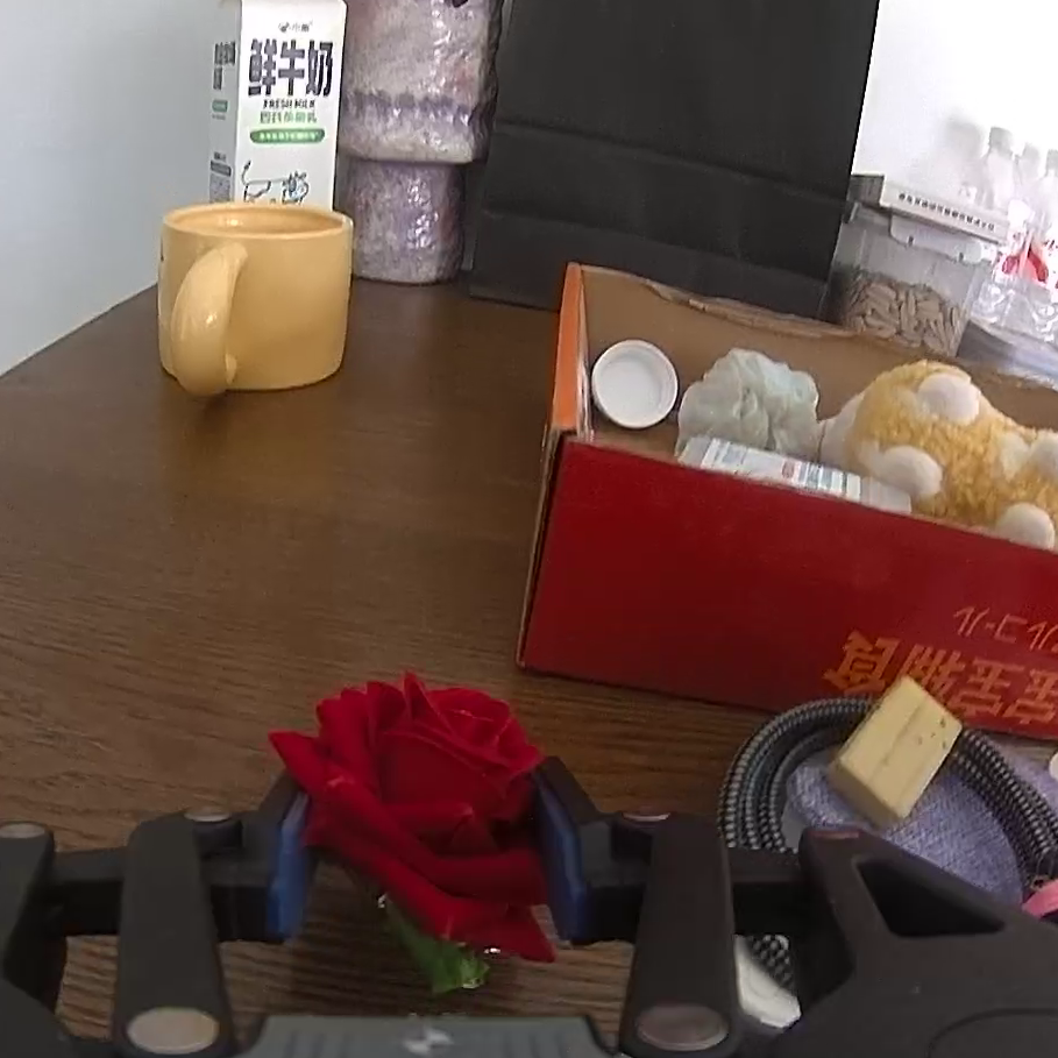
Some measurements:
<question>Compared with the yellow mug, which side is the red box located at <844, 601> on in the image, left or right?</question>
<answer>right</answer>
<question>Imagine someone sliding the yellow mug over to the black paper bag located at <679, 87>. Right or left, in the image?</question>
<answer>right</answer>
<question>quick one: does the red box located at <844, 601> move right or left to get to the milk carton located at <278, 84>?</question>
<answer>left</answer>
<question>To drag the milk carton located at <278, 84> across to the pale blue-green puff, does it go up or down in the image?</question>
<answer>down</answer>
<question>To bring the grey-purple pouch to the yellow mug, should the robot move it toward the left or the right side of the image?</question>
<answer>left</answer>
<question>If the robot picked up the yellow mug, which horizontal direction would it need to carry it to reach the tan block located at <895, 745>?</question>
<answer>right</answer>
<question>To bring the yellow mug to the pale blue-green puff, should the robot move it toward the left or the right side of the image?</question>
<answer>right</answer>
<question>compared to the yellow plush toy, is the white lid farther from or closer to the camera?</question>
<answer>farther</answer>
